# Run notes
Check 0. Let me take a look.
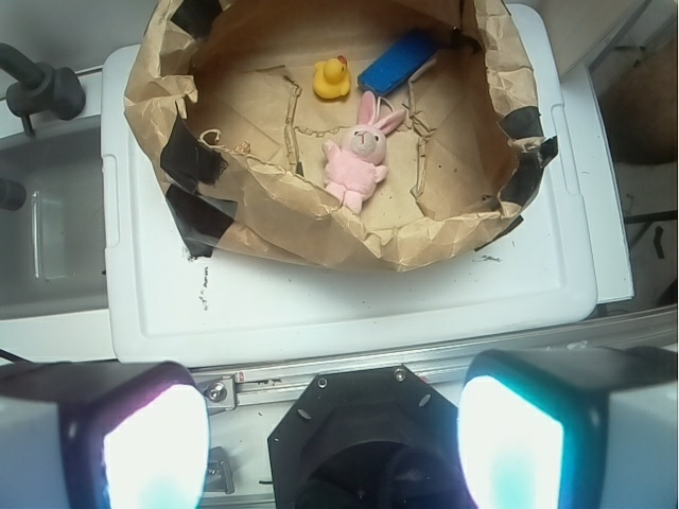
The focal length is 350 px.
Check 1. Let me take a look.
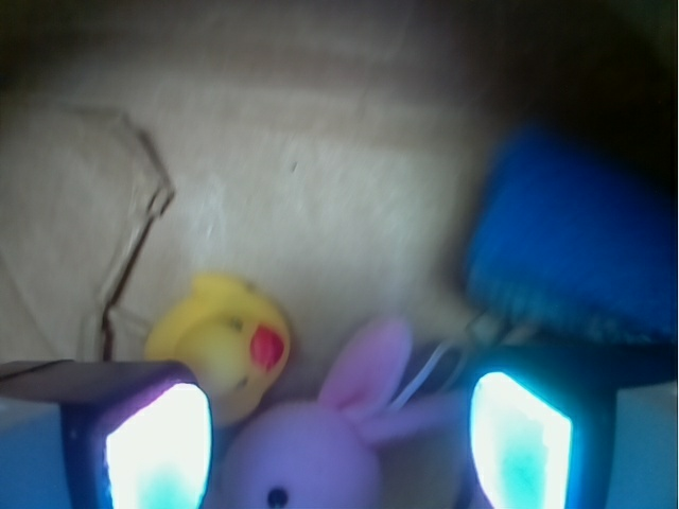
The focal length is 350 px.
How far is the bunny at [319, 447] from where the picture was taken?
73 millimetres
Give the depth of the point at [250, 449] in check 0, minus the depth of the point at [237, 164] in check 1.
183 millimetres
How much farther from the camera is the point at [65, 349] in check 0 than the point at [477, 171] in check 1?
203 millimetres
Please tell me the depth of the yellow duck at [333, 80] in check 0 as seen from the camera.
286 millimetres
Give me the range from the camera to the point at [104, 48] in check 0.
317 millimetres
